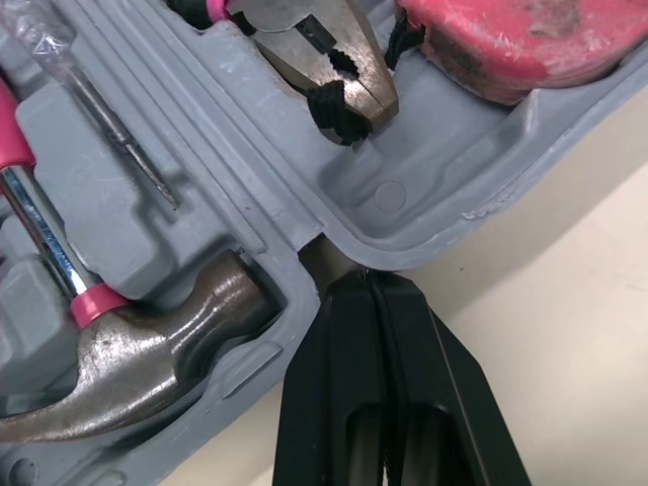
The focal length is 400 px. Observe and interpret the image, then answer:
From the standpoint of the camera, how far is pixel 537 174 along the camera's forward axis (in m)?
0.099

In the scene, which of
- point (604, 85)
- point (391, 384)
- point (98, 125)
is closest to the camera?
point (391, 384)

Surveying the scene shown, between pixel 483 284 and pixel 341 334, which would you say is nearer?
pixel 341 334

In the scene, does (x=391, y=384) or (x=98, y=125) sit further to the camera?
(x=98, y=125)

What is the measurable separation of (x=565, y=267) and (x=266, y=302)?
0.274ft

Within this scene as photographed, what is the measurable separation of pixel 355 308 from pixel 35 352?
92mm

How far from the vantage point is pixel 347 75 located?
0.360ft

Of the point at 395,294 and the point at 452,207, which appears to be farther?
the point at 452,207

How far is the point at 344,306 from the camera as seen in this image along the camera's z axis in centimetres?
7.6

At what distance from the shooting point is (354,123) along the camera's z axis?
0.359 ft

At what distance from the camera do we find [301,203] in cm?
10.7

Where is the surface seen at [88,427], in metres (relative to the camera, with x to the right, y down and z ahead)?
(-0.058, 0.045, 0.096)

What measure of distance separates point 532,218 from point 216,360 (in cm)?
9.6

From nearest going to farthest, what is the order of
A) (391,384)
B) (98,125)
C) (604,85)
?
(391,384), (604,85), (98,125)

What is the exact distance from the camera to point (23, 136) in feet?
0.389

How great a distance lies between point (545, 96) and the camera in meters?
0.097

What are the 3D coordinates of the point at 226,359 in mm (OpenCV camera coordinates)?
(-25, 29, 98)

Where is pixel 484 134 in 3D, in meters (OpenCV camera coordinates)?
(0.044, -0.030, 0.110)

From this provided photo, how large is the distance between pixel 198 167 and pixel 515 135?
83 mm

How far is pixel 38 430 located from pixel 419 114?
0.129 metres

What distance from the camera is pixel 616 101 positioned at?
0.095 m

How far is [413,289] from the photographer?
82mm

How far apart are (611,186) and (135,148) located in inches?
5.44
